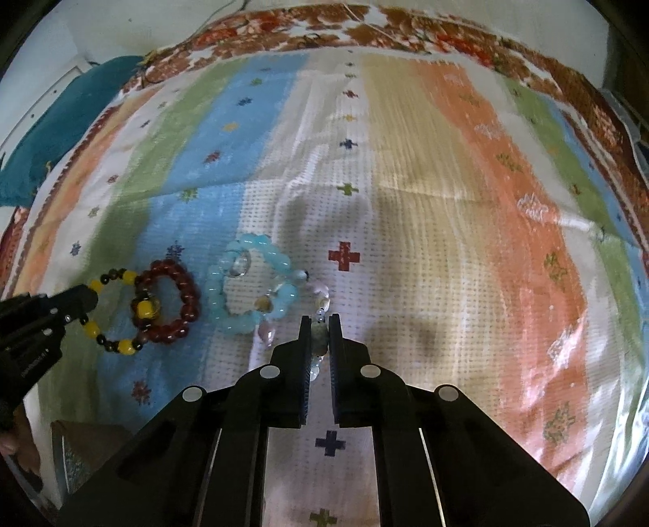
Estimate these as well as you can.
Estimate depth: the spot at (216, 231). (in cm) I'd estimate 18.2 cm.
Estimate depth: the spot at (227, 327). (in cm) I'd estimate 14.9 cm.
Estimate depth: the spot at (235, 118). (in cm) I'd estimate 25.5 cm.
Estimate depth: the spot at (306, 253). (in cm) I'd estimate 16.5 cm.
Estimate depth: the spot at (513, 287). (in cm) I'd estimate 14.5 cm.
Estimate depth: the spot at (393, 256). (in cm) I'd estimate 15.9 cm.
